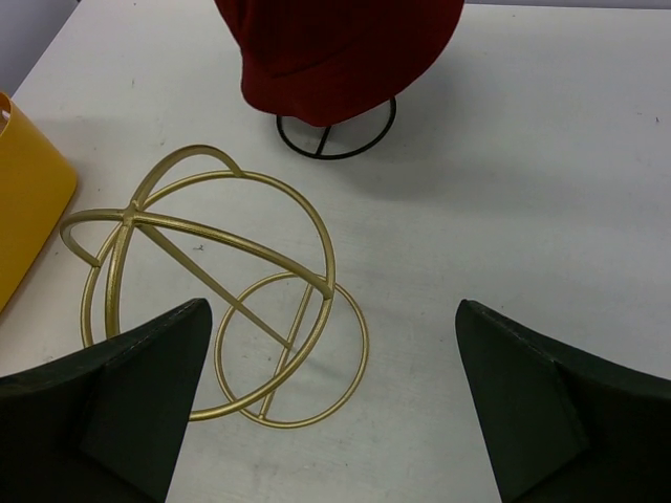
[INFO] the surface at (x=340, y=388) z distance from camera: 360mm
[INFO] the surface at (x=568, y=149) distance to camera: 425mm
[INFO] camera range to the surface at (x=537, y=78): 471mm
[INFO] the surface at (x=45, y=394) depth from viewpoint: 67mm
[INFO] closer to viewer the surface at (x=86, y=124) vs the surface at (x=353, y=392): The surface at (x=353, y=392)
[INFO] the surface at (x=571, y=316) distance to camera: 355mm
